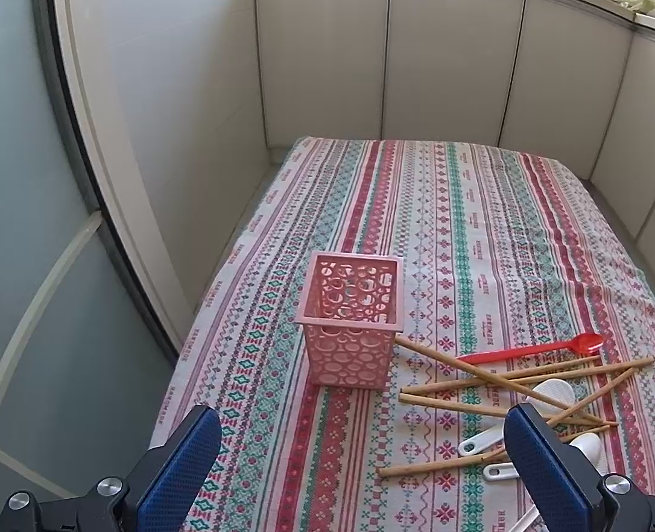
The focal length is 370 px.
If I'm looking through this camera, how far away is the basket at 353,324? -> Around 25.8 centimeters.
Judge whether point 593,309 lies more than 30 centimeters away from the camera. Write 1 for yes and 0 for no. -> 1
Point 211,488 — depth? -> That's 25.7 centimeters.
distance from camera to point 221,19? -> 75.9 centimeters, roughly.
